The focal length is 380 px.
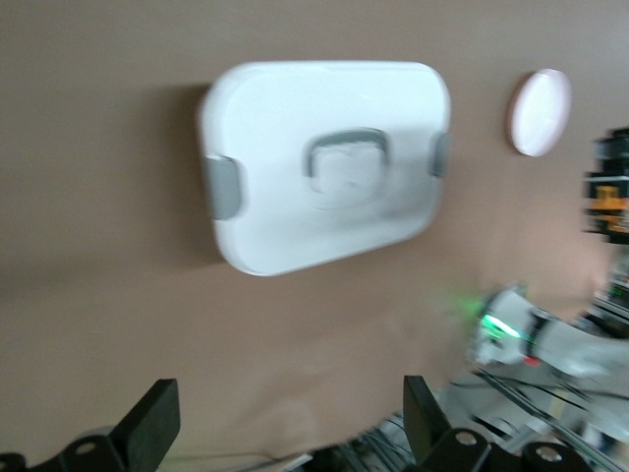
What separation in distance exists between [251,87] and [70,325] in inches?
15.78

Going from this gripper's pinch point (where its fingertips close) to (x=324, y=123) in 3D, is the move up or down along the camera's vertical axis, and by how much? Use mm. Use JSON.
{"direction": "up", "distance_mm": 197}

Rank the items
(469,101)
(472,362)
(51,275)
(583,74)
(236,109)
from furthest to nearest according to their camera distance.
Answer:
1. (472,362)
2. (583,74)
3. (469,101)
4. (51,275)
5. (236,109)

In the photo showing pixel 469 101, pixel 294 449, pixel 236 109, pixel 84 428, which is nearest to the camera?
pixel 236 109

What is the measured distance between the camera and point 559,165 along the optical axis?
1.001m

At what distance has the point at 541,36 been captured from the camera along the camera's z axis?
793 mm

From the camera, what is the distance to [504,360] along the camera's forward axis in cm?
106.8

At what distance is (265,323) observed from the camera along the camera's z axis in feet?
2.227

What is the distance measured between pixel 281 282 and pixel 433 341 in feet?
1.683

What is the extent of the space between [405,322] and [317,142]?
1.888 feet

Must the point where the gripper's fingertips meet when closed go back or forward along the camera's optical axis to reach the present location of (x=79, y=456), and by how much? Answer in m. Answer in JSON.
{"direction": "back", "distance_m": 0.065}

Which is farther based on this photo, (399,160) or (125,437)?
(399,160)

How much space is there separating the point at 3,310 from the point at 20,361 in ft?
0.255

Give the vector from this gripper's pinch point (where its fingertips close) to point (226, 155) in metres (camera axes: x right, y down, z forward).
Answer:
(-0.083, -0.149, 0.228)

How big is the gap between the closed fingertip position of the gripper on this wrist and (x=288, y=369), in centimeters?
61.4

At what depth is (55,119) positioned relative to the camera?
1.406ft

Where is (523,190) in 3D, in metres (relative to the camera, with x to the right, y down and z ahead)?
(0.517, -0.126, 0.951)

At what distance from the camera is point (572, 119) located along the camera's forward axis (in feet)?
3.149

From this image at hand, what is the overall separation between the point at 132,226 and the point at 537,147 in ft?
2.893

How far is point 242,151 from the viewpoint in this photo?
399mm

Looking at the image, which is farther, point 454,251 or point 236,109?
point 454,251

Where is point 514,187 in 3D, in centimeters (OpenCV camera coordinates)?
(48.2, -13.0, 92.8)

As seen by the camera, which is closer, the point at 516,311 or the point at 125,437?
the point at 125,437

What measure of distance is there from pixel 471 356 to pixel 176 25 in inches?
42.50

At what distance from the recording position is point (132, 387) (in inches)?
23.16

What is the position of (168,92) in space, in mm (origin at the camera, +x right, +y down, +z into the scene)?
(-188, -186, 478)

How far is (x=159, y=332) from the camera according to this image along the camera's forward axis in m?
0.581
